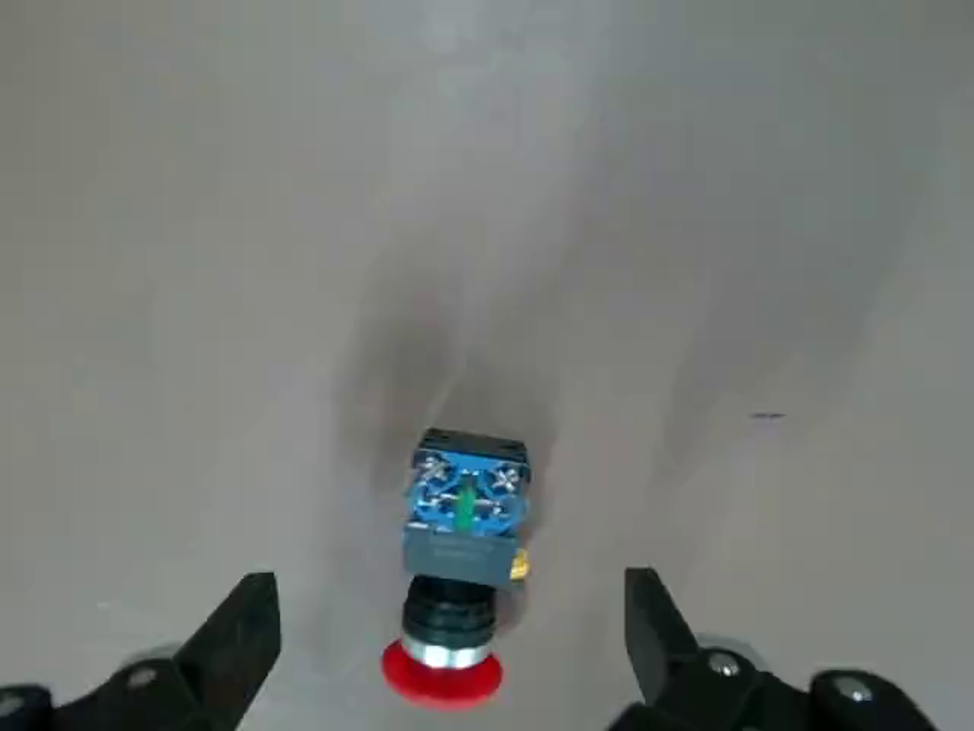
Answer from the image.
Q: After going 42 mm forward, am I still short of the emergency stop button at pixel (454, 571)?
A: No
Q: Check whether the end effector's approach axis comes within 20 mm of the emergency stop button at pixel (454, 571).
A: Yes
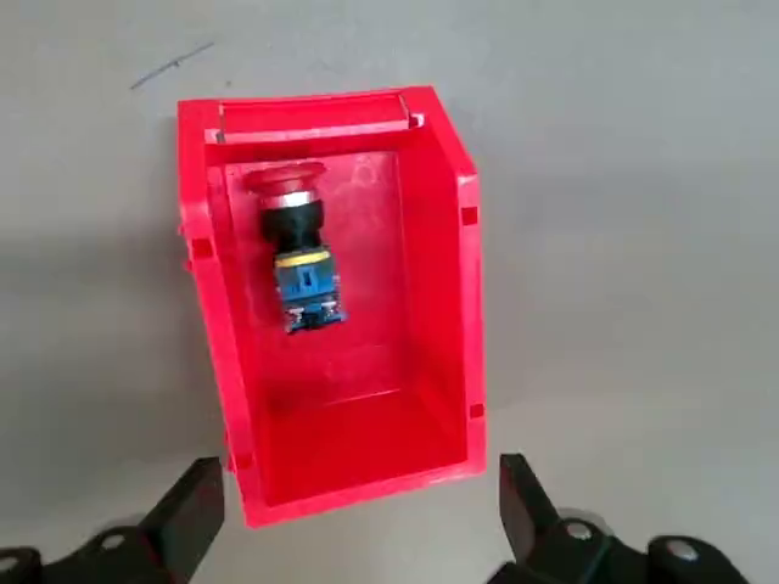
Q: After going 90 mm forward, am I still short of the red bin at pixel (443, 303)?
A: No
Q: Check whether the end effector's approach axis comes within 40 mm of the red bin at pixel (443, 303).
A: No
